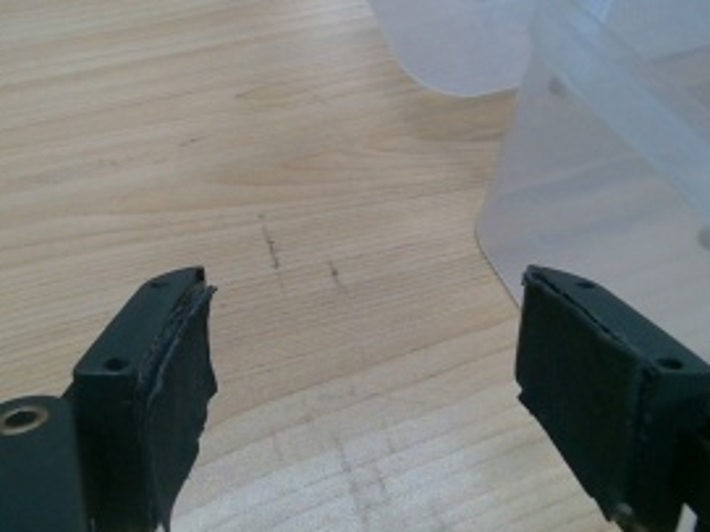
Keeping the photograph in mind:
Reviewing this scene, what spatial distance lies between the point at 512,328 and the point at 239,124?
15.7 centimetres

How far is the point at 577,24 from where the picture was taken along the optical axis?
15.4 centimetres

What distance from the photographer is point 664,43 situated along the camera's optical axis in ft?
0.477

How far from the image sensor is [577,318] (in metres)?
0.087

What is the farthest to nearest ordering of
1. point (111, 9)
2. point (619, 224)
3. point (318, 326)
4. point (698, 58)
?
point (111, 9)
point (318, 326)
point (619, 224)
point (698, 58)

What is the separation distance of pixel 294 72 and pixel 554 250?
0.172m

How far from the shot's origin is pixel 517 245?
0.214 m

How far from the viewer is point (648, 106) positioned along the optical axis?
0.453 ft

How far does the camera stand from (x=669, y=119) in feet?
0.440

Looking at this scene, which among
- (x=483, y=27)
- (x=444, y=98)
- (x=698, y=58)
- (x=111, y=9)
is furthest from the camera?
(x=111, y=9)

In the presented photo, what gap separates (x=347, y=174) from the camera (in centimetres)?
25.8

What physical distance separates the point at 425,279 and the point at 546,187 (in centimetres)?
5.8

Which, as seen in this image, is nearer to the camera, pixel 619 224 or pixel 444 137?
pixel 619 224

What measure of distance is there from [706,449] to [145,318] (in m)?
0.074

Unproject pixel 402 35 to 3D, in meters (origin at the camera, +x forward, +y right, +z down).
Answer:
(0.262, 0.021, -0.105)

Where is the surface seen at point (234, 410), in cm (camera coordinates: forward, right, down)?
(18.8, -4.1, 4.9)

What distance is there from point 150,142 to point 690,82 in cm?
21.3

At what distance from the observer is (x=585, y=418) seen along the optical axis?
8.5 cm

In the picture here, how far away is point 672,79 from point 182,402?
0.411 ft

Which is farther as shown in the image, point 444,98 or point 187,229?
point 444,98

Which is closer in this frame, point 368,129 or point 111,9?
point 368,129

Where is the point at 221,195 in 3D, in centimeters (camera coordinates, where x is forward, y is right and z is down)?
(24.5, -5.9, -3.1)

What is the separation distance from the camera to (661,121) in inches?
5.35
